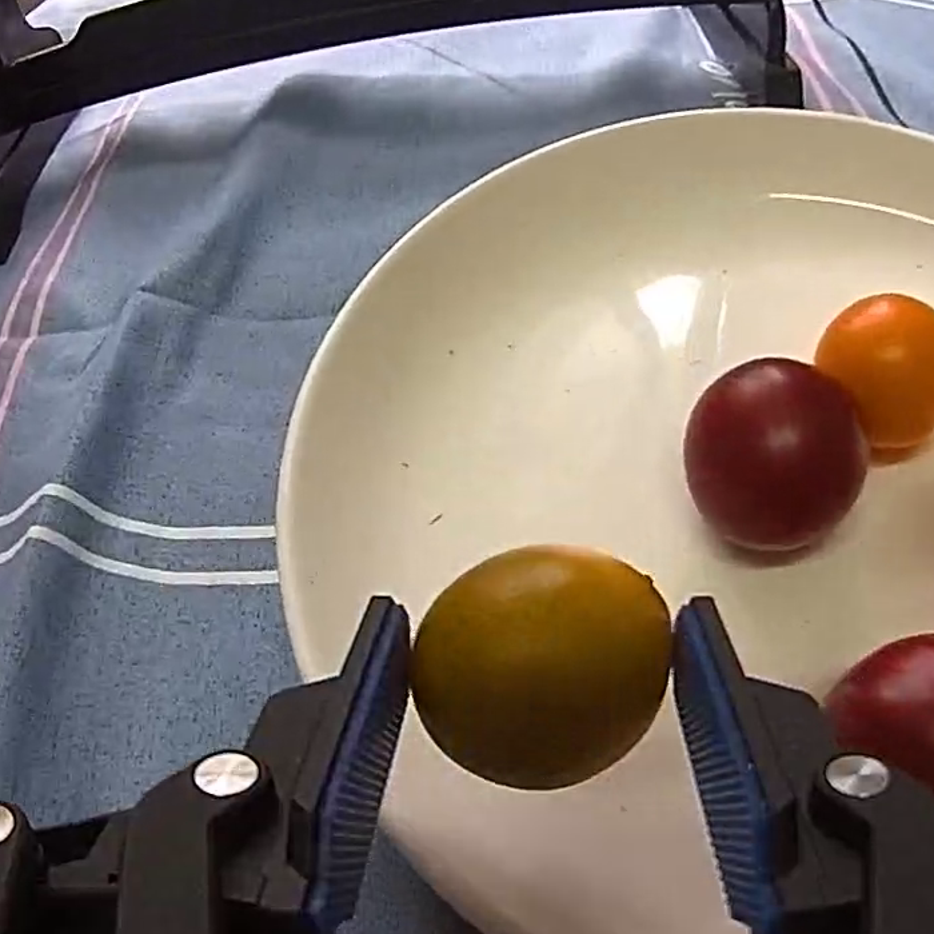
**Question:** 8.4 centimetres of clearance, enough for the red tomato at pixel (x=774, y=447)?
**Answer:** yes

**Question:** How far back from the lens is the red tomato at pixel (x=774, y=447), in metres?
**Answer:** 0.163 metres, roughly.

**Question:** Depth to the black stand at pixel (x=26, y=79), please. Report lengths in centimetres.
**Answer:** Depth: 30.3 centimetres.

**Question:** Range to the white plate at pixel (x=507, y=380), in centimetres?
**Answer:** Roughly 21.8 centimetres from the viewpoint.

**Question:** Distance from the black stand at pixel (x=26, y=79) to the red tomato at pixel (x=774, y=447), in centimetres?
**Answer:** It comes to 35.7 centimetres.

